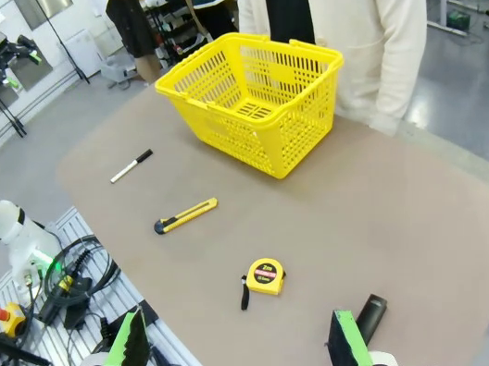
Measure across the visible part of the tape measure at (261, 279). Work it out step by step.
True span ~ 7.4 cm
Edge pixels: (244, 288), (283, 269)
Span in the image = sqrt((283 - 244)**2 + (288 - 269)**2) = 43 px
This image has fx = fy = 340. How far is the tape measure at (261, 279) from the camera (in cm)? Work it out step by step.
Depth = focal length * true span / span in the image = 340 * 7.4 / 43 = 58.5 cm
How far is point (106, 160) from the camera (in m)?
0.924
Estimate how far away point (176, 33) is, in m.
2.966
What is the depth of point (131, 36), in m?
2.277
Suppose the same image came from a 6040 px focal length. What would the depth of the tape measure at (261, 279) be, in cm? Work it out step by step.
Depth = focal length * true span / span in the image = 6040 * 7.4 / 43 = 1039.4 cm
